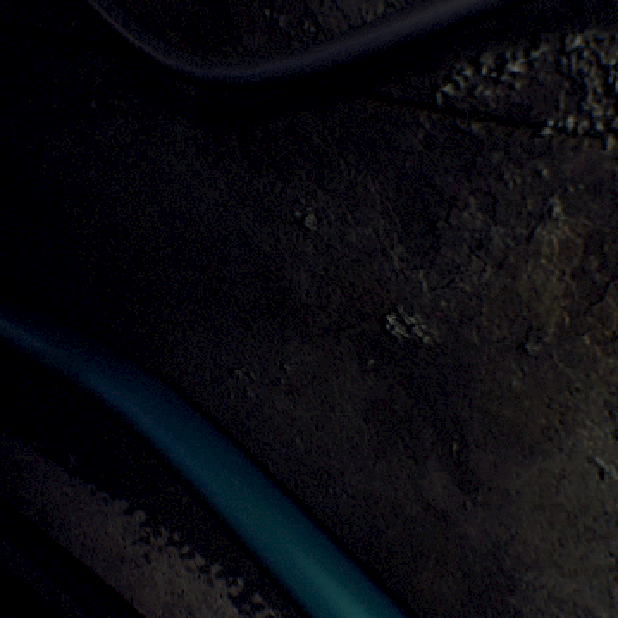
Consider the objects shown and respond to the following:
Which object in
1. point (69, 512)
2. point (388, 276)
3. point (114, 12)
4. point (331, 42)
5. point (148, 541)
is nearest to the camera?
point (331, 42)

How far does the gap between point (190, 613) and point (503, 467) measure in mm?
717

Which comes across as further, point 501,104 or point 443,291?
point 443,291

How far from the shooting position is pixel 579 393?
28.7 inches

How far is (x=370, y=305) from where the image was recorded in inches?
35.4

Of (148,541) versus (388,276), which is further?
(148,541)

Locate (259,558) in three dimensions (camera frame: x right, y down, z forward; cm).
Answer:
(-8, 40, 86)

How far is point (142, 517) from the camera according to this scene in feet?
3.78

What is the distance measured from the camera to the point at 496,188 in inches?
30.9

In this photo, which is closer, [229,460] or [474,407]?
[474,407]

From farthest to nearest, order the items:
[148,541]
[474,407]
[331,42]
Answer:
[148,541], [474,407], [331,42]

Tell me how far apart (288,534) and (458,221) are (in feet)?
1.78

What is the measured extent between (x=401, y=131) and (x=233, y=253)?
372mm

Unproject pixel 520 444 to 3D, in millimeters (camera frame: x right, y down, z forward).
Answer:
(302, 194, 779)

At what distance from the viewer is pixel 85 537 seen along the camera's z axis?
4.03 ft

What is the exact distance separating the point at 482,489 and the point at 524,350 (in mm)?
219

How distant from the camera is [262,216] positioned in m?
0.98

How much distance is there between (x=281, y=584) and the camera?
32.9 inches

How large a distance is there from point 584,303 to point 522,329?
87mm

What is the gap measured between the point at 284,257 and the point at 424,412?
1.16 feet

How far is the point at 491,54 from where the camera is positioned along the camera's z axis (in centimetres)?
76

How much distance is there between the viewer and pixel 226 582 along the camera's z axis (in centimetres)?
106

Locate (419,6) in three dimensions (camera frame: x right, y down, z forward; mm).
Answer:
(130, -357, 662)
